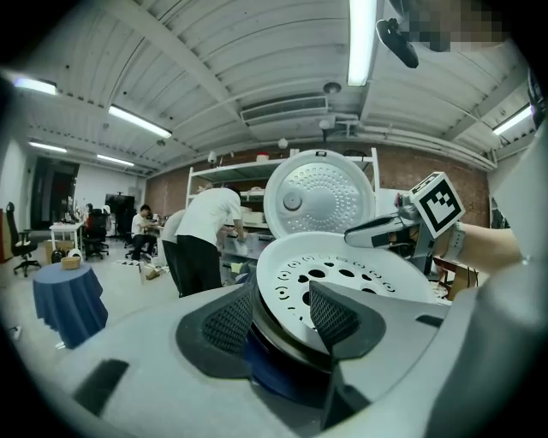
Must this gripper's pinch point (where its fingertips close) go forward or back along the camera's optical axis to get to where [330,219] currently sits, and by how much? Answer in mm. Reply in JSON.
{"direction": "forward", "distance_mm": 182}

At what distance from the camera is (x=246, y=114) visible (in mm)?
1587

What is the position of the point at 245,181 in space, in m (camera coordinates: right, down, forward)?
(-0.646, -0.724, 2.384)

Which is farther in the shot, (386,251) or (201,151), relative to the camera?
(201,151)

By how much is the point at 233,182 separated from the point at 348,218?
2.54m

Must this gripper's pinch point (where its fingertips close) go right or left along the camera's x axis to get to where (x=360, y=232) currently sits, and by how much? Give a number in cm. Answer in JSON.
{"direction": "right", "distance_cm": 12.5}

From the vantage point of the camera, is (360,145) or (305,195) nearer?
(305,195)

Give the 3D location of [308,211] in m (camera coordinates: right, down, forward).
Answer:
(0.069, -0.018, 0.299)

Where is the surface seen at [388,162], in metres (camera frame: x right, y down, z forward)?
(1.848, -0.960, 1.705)

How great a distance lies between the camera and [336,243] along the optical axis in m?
0.22

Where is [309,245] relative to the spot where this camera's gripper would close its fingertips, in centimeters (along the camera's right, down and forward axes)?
(4.5, -0.7, 11.0)

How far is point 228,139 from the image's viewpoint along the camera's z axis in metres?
2.55

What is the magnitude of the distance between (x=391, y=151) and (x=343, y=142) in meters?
0.89

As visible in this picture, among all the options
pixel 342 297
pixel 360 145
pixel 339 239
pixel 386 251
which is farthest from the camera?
pixel 360 145

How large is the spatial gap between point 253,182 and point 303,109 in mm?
1466

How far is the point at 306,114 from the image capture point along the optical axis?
152.1cm

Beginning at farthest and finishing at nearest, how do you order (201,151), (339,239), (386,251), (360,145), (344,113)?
1. (201,151)
2. (360,145)
3. (344,113)
4. (339,239)
5. (386,251)

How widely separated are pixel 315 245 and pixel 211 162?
8.111 ft

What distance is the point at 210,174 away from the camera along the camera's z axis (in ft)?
6.78

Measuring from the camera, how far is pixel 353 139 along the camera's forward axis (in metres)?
1.76

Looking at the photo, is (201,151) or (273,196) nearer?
(273,196)

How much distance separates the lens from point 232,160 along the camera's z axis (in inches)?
94.71

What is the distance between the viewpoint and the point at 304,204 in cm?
30.0

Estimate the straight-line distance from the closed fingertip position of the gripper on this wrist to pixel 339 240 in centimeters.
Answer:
14.8

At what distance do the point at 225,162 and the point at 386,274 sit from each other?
2843 millimetres

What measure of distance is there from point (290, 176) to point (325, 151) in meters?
0.11

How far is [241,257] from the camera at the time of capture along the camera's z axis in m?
1.77
